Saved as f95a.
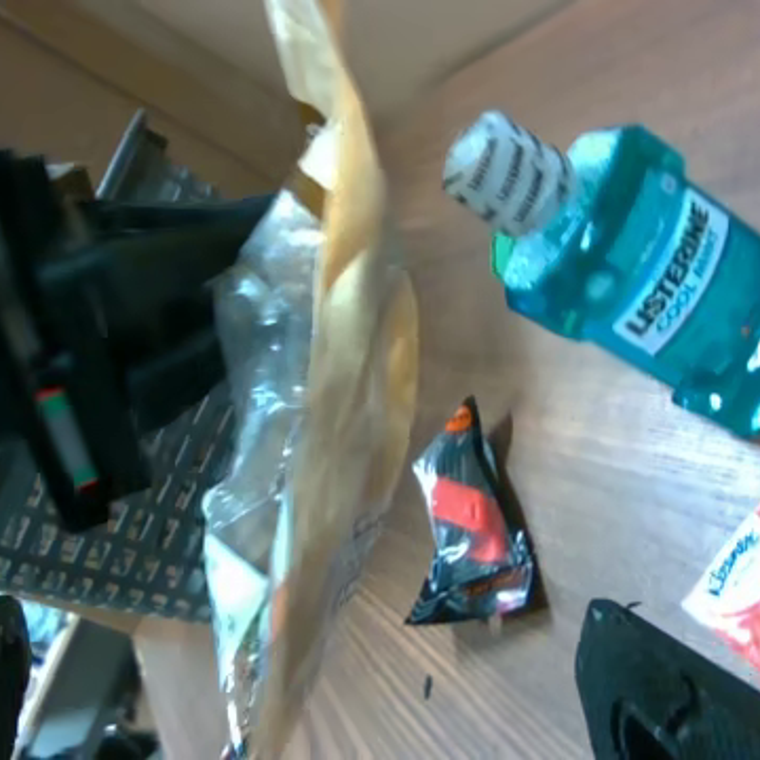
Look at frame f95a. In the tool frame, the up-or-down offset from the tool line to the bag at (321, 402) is 0.011 m up.
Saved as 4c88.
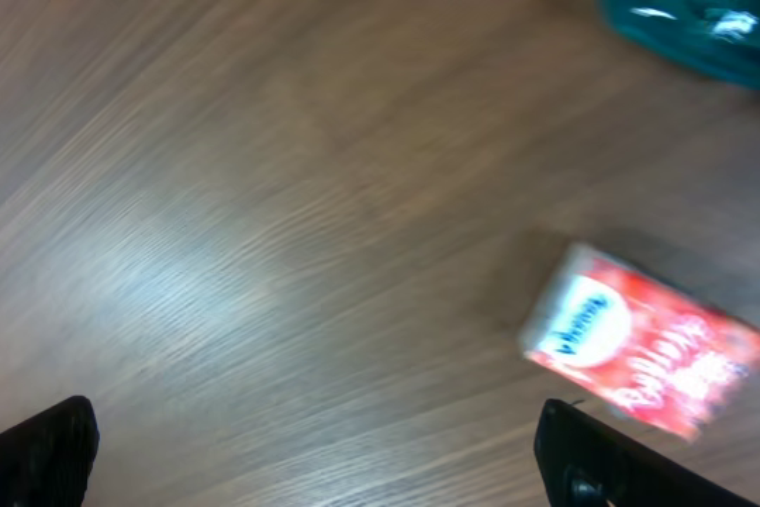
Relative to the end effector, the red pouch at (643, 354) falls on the right.
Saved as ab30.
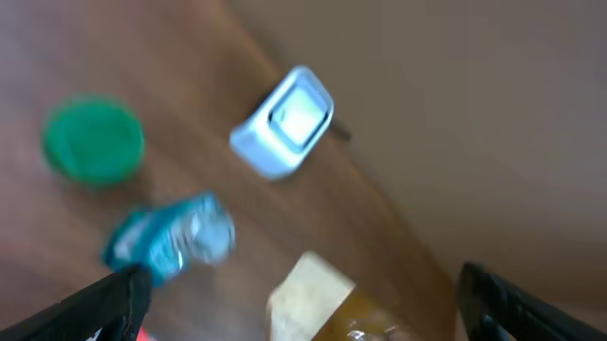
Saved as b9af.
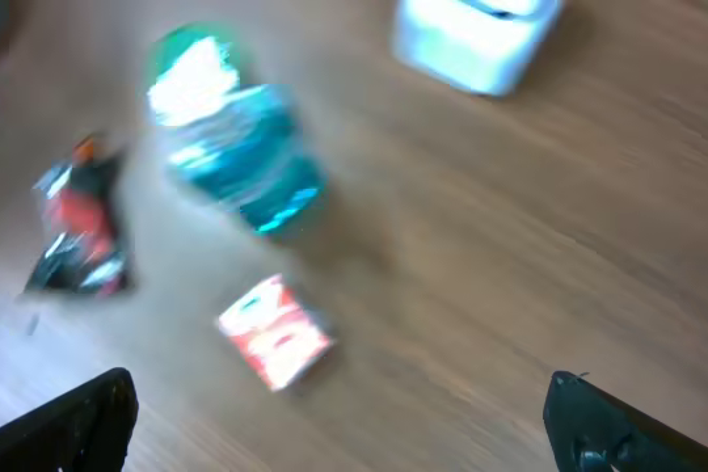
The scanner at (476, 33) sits 0.302 m from the gripper's fingertips.
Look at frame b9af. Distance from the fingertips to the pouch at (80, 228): 0.342 m.
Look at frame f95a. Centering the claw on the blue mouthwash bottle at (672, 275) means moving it 0.132 m to the right and 0.003 m up.
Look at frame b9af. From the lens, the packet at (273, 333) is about 0.315 m away.
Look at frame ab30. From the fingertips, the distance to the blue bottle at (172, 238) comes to 0.142 m.
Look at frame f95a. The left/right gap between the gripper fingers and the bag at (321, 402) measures 0.003 m to the right.
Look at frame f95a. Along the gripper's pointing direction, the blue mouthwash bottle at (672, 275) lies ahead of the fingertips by 0.168 m.
